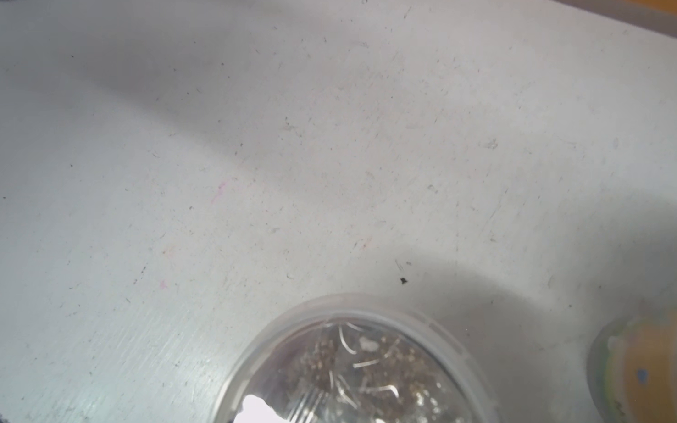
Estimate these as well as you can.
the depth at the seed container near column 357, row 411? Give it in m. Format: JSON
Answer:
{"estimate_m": 0.06}
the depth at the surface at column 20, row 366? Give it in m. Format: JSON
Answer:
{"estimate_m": 0.15}
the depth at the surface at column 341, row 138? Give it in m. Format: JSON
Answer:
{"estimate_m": 0.18}
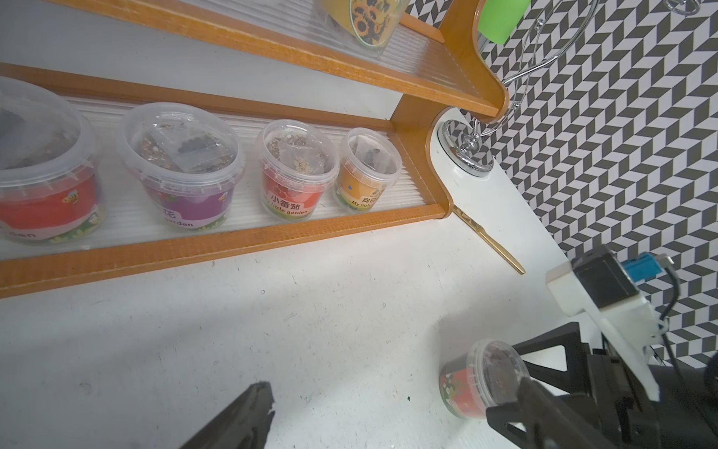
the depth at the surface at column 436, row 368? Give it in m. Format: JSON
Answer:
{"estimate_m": 0.27}
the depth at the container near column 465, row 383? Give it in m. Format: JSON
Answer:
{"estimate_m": 0.22}
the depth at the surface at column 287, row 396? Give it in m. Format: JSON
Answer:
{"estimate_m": 0.20}
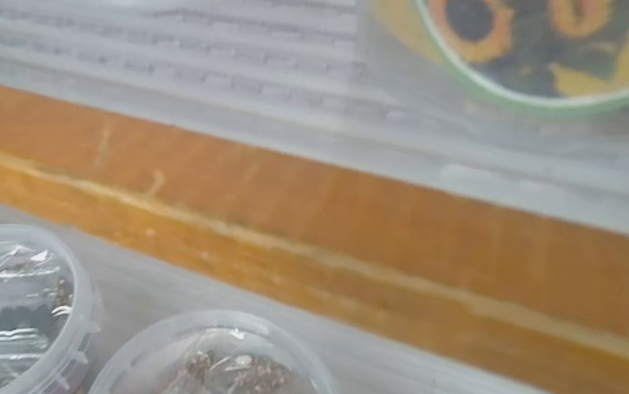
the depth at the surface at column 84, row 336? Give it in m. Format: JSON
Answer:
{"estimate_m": 0.14}
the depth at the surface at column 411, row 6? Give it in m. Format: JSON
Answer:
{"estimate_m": 0.08}
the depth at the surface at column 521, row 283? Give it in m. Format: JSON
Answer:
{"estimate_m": 0.06}
